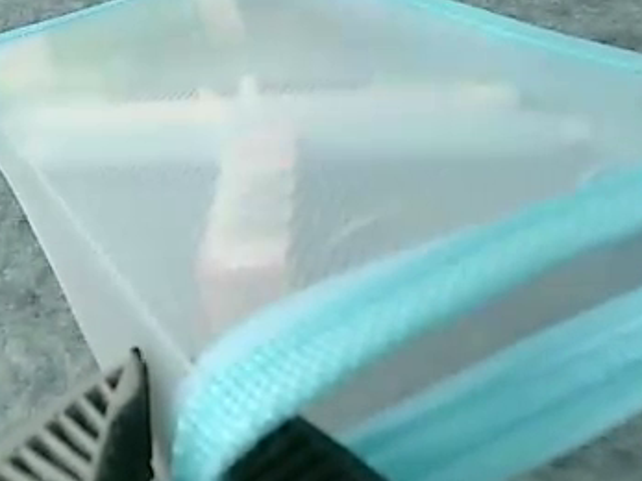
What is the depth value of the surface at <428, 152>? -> About 21 cm.
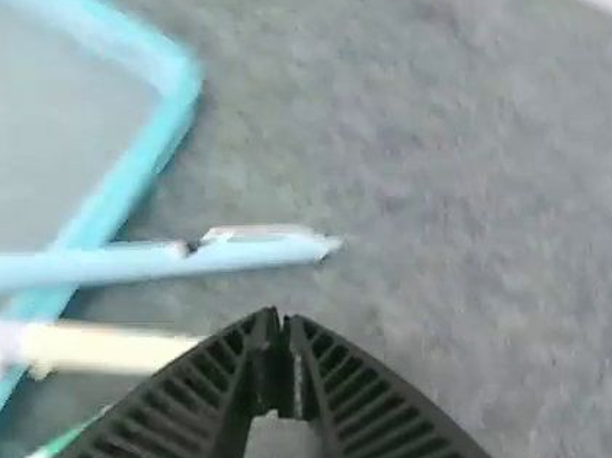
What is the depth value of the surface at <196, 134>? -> About 28 cm.
